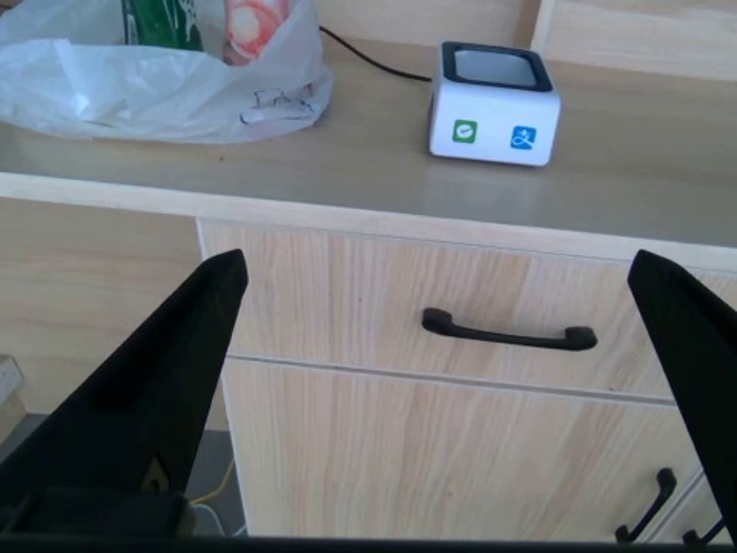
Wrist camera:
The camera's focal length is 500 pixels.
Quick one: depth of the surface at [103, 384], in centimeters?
8.5 cm
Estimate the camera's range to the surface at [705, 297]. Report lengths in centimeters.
10.1 cm
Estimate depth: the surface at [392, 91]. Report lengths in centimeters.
52.2 cm
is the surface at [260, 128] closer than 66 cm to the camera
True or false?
true
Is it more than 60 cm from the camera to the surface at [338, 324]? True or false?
false
